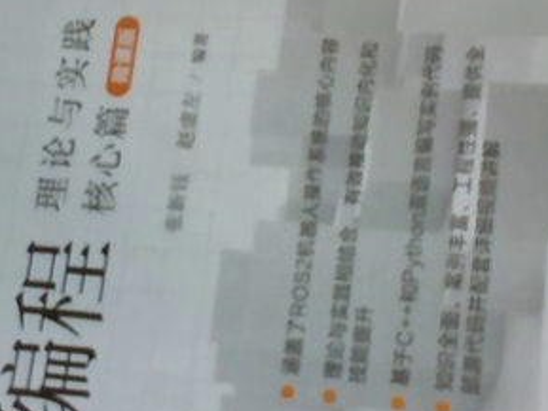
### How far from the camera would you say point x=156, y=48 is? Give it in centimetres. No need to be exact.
That's 26 cm.

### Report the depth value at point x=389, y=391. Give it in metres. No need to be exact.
Close to 0.23 m.

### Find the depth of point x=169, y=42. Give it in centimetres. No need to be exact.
Roughly 26 cm.

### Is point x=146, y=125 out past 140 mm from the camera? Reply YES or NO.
YES

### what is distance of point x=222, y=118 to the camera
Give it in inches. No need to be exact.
Maybe 10 in.

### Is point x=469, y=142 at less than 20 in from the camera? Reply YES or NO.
YES

